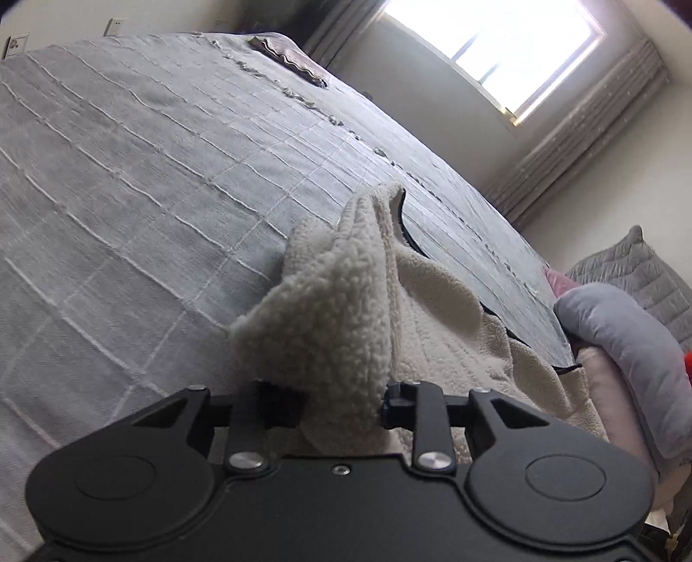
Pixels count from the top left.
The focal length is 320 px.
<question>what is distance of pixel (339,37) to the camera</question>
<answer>That's 1668 millimeters.</answer>
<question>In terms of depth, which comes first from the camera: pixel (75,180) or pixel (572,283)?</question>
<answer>That's pixel (75,180).</answer>
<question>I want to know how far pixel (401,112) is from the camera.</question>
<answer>I'd estimate 2086 millimeters.</answer>
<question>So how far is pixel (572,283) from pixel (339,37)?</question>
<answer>Around 2055 millimeters, point to point.</answer>
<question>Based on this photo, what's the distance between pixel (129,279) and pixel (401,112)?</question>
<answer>Roughly 2389 millimeters in a straight line.</answer>
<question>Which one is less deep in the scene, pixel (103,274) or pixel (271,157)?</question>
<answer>Pixel (103,274) is nearer the lens.</answer>
